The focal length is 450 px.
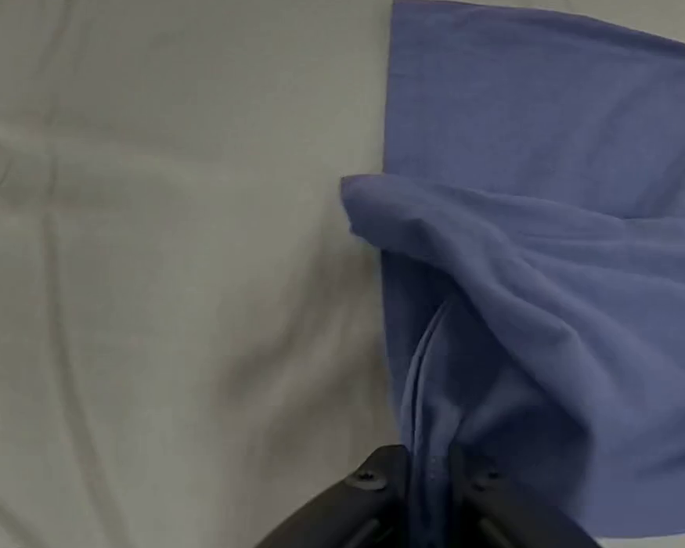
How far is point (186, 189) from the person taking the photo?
0.696 feet

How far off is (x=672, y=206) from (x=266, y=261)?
0.208 metres

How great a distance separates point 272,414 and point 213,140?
14.3 cm

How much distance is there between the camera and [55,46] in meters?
0.293

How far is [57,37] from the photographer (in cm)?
30.0

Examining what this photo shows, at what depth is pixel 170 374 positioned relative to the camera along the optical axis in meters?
0.174

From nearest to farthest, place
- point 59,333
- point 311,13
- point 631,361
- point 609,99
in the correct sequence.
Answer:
1. point 631,361
2. point 59,333
3. point 609,99
4. point 311,13

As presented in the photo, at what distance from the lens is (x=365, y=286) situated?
18.3 cm

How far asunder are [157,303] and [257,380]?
57 millimetres

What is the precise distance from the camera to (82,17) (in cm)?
30.9

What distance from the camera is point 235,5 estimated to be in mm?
286

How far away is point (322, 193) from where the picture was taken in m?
0.204

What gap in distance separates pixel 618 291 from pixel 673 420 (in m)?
0.062

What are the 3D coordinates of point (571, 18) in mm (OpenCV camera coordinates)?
(161, -189, 259)

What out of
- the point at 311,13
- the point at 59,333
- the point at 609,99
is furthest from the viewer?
the point at 311,13

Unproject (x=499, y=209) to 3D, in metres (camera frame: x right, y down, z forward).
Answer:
(0.070, -0.029, 0.189)

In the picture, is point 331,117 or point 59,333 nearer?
point 59,333

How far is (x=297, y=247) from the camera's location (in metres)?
0.193

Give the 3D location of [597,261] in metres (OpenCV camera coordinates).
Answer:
(0.113, -0.005, 0.176)

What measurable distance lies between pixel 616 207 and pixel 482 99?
0.310 feet

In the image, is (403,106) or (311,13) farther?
(311,13)

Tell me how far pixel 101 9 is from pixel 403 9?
26.2 centimetres

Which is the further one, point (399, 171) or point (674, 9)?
point (674, 9)
